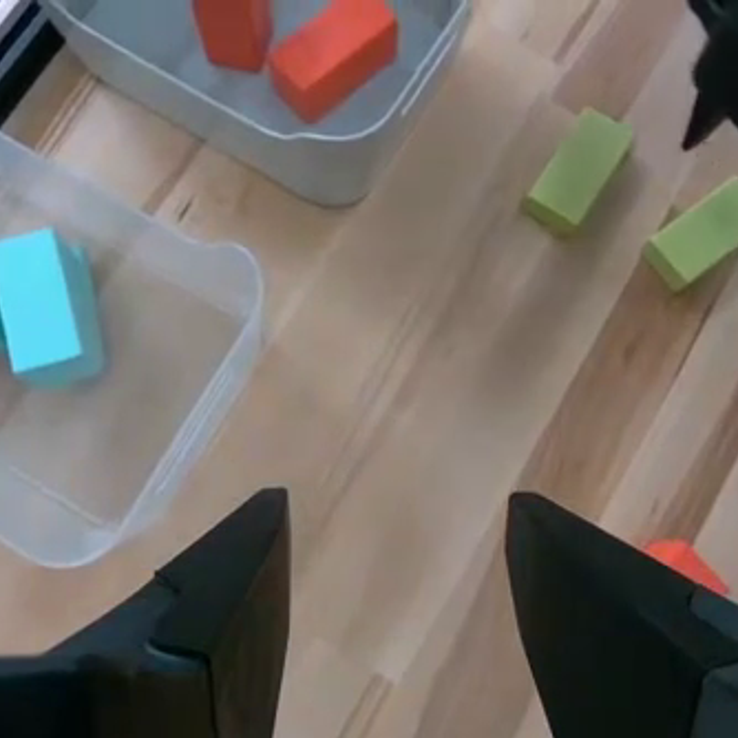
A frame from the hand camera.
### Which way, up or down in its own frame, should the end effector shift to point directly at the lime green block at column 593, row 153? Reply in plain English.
In the gripper frame, pointing straight at the lime green block at column 593, row 153 requires the gripper to move up.

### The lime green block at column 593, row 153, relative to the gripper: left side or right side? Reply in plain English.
In the photo, the lime green block at column 593, row 153 is found to the right of the gripper.

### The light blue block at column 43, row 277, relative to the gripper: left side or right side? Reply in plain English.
In the photo, the light blue block at column 43, row 277 is found to the left of the gripper.

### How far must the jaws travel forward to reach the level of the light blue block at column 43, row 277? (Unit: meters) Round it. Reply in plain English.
Looking down the gripper's axis, the fingertips are behind the light blue block at column 43, row 277 by 0.20 m.

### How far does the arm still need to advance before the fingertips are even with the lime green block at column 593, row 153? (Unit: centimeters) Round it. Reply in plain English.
The along-axis distance from the fingertips to the lime green block at column 593, row 153 works out to 28 cm.

